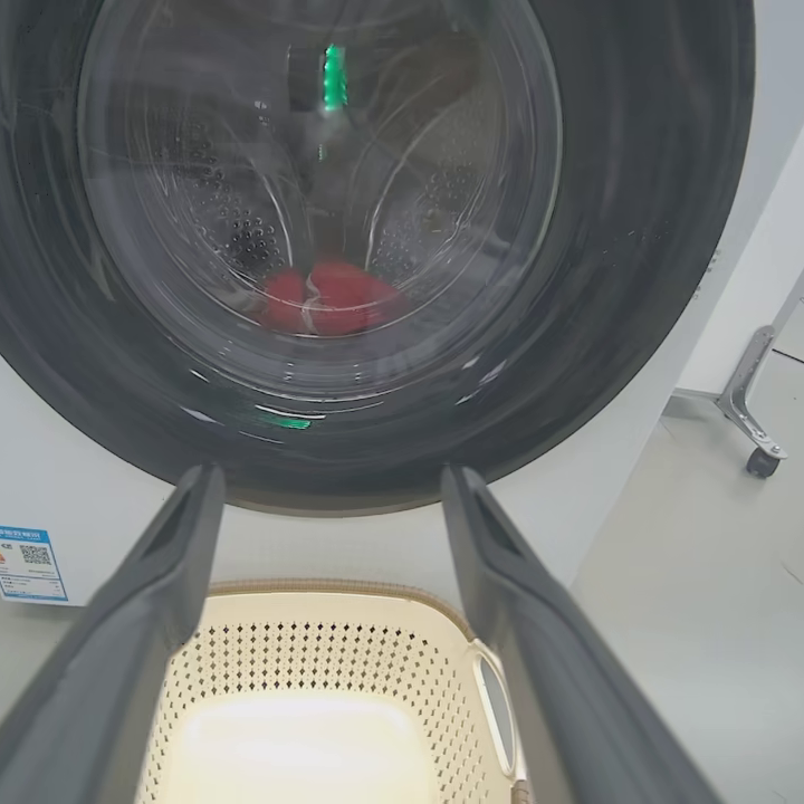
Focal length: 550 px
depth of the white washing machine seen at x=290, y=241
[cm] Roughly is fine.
43cm.
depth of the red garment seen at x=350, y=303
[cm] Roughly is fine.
45cm.
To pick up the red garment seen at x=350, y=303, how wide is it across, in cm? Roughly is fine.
6cm.
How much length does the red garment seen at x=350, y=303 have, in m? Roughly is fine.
0.11m.
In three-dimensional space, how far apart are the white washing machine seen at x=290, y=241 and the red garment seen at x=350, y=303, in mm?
67mm.
